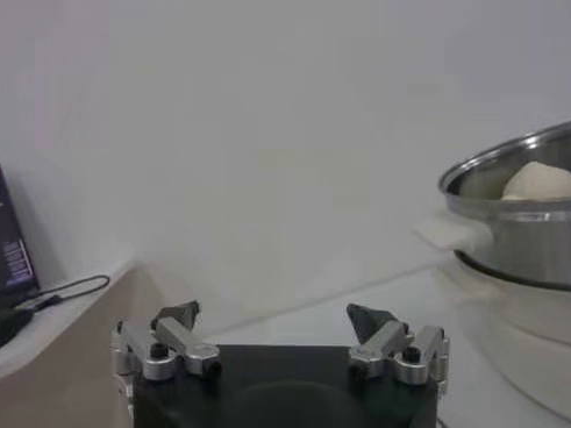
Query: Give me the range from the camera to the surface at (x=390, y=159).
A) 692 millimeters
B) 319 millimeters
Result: A)
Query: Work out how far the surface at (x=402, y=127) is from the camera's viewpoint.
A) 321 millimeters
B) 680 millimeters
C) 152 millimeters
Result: B)
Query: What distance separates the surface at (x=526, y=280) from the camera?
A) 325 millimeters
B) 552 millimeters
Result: A)
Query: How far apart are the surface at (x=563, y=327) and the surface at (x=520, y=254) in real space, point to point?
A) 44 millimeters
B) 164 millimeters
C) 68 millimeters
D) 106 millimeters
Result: C)
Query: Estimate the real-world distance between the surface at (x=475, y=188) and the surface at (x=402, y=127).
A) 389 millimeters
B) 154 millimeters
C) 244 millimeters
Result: C)
